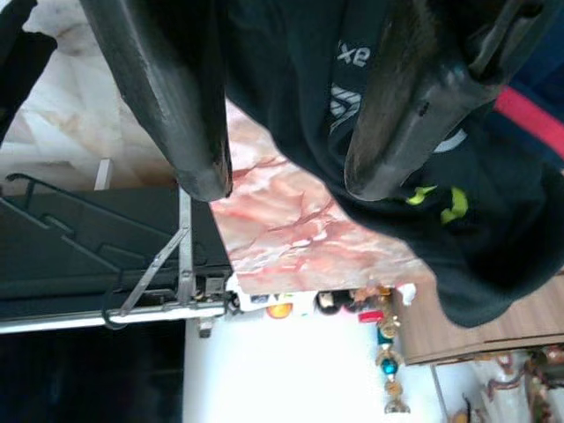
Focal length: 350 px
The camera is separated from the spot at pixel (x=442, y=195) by nineteen centimetres.
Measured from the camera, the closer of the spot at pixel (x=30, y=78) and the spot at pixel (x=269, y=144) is the spot at pixel (x=269, y=144).
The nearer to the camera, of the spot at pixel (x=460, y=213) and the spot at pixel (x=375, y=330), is the spot at pixel (x=460, y=213).
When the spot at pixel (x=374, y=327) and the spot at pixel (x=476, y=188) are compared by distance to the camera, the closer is the spot at pixel (x=476, y=188).
